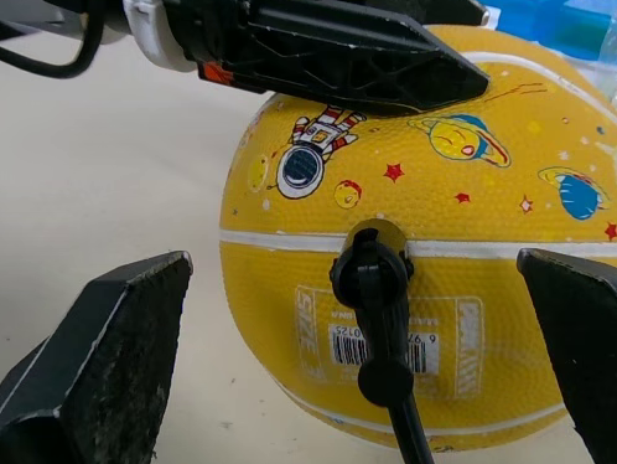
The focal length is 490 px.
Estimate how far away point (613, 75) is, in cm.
38.0
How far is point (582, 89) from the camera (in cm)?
15.7
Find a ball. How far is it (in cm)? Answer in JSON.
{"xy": [534, 164], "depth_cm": 13.7}
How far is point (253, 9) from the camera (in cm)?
14.1
